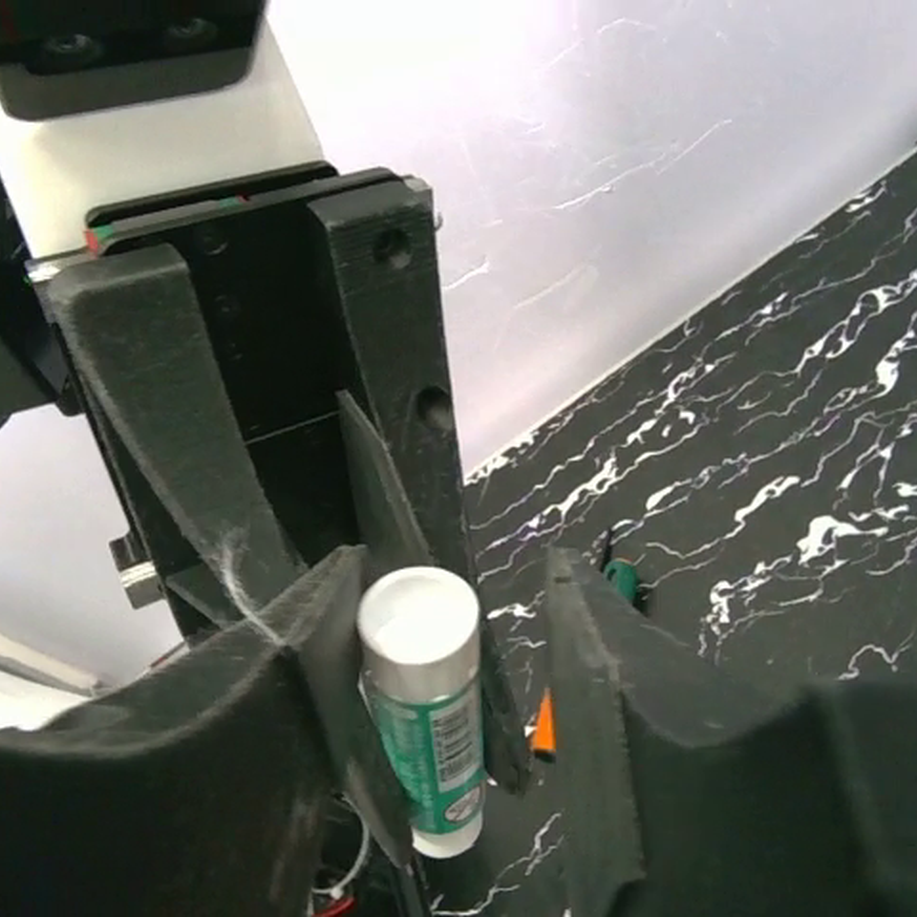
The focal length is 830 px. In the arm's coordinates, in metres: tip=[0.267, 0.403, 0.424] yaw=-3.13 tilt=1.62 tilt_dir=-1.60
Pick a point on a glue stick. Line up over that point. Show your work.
Glue stick: pixel (419, 606)
Spot straight below the gripper: (452, 564)
Error right in the picture ≈ -0.001 m
Error up in the picture ≈ -0.013 m
Picture right, in the arm's axes = (cos(yaw), sin(yaw)) = (cos(-3.13), sin(-3.13)) = (-1.000, -0.012)
Picture up, in the arm's axes = (-sin(yaw), cos(yaw)) = (0.012, -1.000)
Move = error right × picture right + error up × picture up = -0.001 × (-1.000, -0.012) + (-0.013) × (0.012, -1.000) = (0.001, 0.013) m
Goal = tip + move = (0.267, 0.403) + (0.001, 0.013) = (0.268, 0.416) m
Length of the move = √(0.001² + 0.013²) = 0.013 m
Lined up before moving (within 0.02 m)? 0.013 < 0.02, so yes
